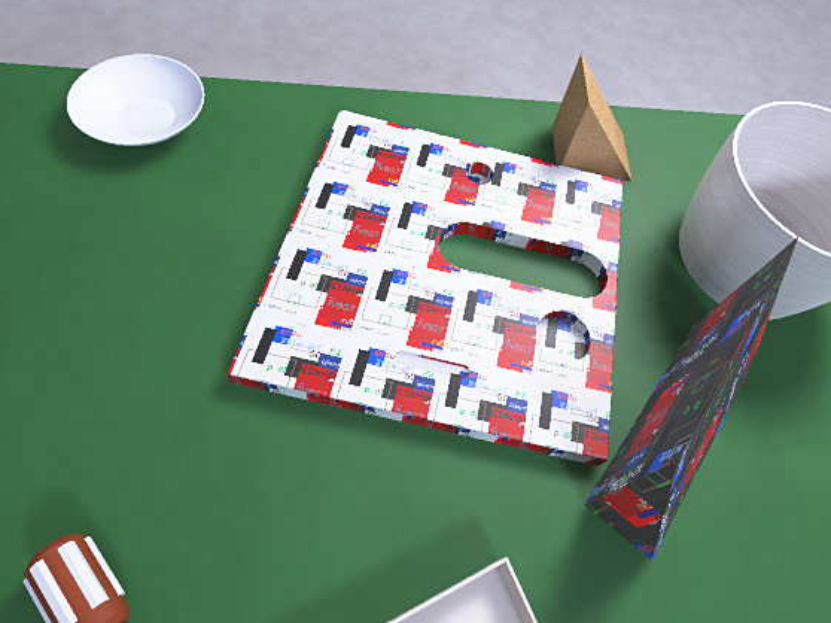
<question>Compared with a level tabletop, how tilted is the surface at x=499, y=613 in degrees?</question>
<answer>0°</answer>
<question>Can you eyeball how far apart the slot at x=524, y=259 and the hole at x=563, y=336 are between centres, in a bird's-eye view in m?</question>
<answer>0.057 meters</answer>
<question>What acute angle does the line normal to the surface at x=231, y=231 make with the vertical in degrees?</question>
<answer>0°</answer>
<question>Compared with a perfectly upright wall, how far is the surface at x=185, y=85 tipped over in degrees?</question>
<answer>49°</answer>
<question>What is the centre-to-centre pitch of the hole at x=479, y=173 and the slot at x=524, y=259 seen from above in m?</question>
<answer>0.073 meters</answer>
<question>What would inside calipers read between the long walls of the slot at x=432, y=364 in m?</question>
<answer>0.009 meters</answer>
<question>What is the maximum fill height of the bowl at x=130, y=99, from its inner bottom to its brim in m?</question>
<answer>0.018 meters</answer>
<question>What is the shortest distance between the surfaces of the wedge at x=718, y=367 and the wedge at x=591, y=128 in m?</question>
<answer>0.122 meters</answer>
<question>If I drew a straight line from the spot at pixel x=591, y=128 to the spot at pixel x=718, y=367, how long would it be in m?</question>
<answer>0.195 meters</answer>
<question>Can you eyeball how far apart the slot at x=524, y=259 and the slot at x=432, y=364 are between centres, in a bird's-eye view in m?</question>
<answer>0.094 meters</answer>
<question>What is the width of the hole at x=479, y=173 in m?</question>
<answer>0.020 meters</answer>
